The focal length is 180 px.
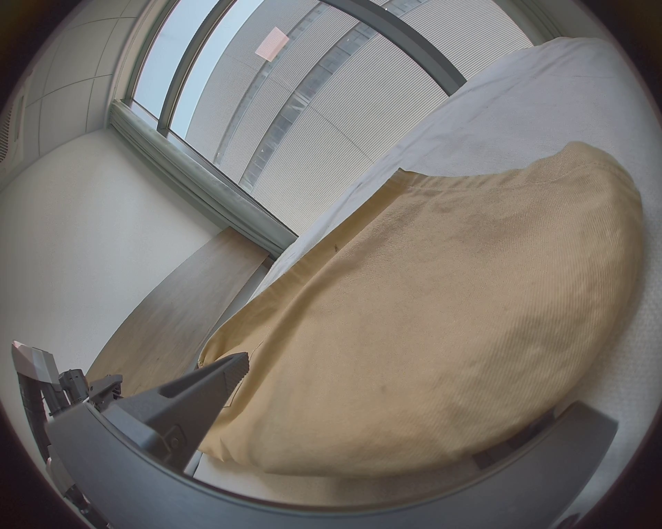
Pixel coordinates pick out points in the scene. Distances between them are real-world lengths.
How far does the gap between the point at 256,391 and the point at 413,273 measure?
150 millimetres

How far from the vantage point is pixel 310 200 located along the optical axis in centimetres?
117.4

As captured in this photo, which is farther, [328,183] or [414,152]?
[328,183]

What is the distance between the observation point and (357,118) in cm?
83.4

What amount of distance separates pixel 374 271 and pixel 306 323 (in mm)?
68

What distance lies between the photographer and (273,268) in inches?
43.99

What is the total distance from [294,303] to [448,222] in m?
0.14

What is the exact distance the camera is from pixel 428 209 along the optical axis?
13.1 centimetres

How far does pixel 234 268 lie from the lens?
1102mm

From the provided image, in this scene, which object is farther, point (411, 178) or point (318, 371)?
point (411, 178)

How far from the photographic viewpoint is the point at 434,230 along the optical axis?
11.0 cm

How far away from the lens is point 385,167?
0.45 metres

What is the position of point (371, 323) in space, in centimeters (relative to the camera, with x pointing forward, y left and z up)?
(9.7, -2.4, -3.3)

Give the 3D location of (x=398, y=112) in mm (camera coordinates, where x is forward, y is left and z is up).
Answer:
(760, -374, 840)

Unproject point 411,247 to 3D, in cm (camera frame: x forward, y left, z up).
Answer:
(11.8, -5.7, 1.2)

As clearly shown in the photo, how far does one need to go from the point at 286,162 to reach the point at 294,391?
4.155 feet

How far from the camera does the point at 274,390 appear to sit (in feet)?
0.36

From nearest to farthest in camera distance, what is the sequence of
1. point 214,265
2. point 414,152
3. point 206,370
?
point 206,370 < point 414,152 < point 214,265

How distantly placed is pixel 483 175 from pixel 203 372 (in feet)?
0.71

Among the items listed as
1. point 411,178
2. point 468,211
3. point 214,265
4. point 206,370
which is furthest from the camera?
point 214,265

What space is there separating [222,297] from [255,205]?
2.279ft

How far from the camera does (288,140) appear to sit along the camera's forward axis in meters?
0.99
